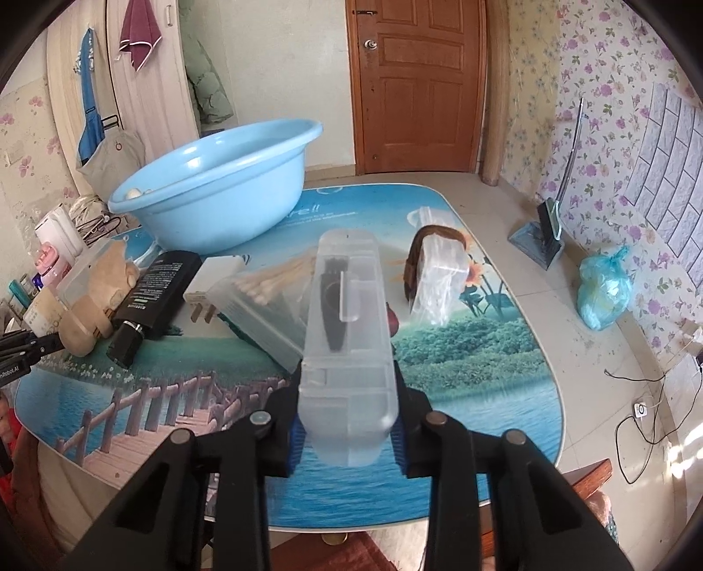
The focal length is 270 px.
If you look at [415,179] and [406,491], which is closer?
[406,491]

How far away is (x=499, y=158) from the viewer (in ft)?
4.557

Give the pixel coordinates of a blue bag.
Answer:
[604, 289]

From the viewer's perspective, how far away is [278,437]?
72mm

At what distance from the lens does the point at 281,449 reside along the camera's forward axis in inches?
2.66

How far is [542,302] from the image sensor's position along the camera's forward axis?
2.827 ft

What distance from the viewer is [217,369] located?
0.512ft

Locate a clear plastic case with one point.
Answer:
(346, 333)

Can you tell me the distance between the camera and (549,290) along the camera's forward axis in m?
0.894

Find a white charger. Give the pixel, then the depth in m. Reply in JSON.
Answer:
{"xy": [211, 281], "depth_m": 0.178}

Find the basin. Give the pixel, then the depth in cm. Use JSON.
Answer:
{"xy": [219, 185], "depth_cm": 17.5}

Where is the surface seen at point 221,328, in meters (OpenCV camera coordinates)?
(-0.092, 0.023, 0.179)

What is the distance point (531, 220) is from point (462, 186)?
1.637 feet

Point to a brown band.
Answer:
(415,256)

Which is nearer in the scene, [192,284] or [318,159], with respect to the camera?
[192,284]

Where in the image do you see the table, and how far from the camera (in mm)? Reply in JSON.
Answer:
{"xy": [462, 374], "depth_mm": 145}

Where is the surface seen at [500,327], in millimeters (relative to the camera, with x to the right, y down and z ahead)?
(105, 22, 165)

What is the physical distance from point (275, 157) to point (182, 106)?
0.839 metres

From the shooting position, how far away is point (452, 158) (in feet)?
5.210

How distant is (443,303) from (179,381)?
0.176 metres

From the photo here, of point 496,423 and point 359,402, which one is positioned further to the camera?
point 496,423

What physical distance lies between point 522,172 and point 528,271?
75.2 cm

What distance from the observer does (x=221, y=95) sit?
0.895 meters
